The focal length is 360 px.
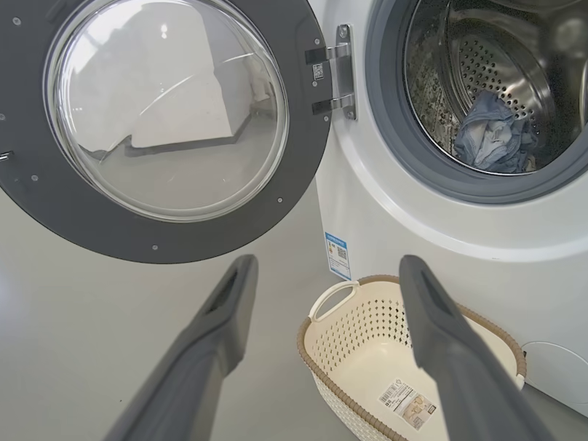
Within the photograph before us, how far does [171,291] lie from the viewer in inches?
33.65

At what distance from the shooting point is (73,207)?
0.450m

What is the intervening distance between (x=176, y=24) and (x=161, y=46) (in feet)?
0.092

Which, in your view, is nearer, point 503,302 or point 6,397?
point 503,302

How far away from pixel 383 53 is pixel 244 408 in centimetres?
56.8

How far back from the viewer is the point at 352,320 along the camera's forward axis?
598mm

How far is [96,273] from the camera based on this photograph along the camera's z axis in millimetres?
965

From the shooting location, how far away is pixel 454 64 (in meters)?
0.618

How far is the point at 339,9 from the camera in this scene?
478mm

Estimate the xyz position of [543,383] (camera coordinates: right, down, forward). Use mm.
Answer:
(347, 228, 483)

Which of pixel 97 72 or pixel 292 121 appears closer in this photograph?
pixel 97 72

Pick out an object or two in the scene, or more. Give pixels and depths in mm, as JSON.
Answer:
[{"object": "steel perforated drum", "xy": [506, 40], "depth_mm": 592}]

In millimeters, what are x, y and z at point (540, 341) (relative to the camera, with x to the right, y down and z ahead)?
(322, 159, 454)

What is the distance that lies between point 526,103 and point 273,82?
1.523ft

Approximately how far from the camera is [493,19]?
58.2 centimetres

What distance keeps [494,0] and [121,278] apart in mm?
996

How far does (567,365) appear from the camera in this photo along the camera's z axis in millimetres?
438

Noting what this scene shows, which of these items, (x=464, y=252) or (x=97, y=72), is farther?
(x=464, y=252)
